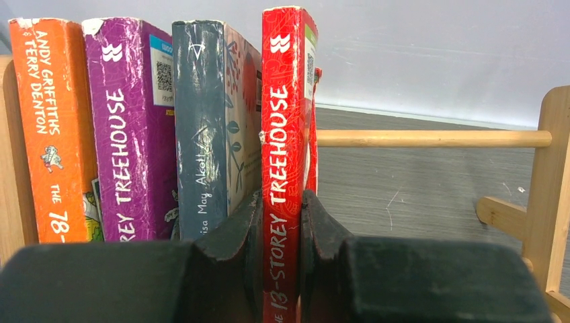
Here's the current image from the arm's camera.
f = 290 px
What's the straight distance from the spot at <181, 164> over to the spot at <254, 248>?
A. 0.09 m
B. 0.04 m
B.
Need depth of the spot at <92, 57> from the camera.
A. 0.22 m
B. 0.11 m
B.
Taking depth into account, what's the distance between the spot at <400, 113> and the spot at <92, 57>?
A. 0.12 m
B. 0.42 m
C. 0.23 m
B.
